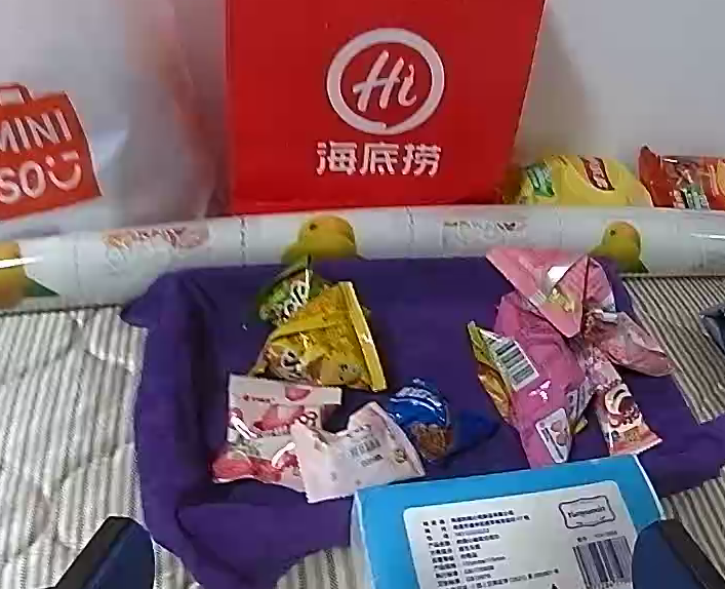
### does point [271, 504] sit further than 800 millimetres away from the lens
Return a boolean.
False

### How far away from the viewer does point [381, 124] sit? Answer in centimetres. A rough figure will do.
Its depth is about 46 centimetres.

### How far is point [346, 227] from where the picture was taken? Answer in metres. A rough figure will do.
Looks like 0.45 metres.

